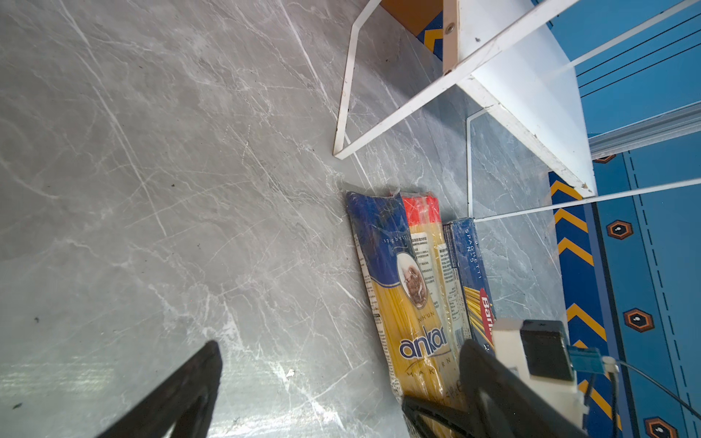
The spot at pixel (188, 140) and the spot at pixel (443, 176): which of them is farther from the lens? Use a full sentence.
Of the spot at pixel (188, 140) and the spot at pixel (443, 176), the one sitting further away is the spot at pixel (443, 176).
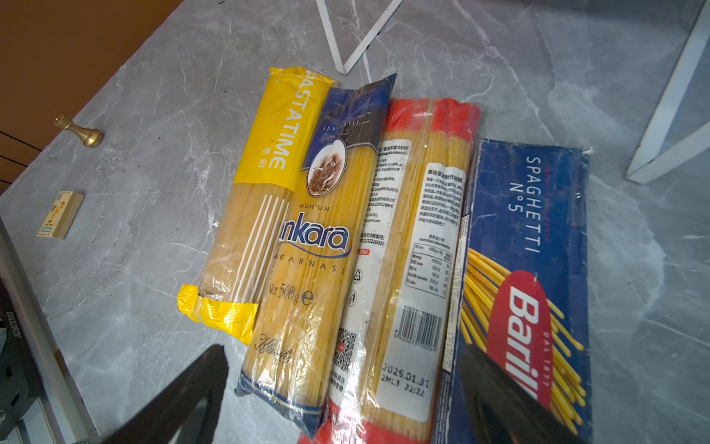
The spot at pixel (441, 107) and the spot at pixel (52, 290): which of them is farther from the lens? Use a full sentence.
Of the spot at pixel (441, 107) and the spot at pixel (52, 290), the one sitting further away is the spot at pixel (52, 290).
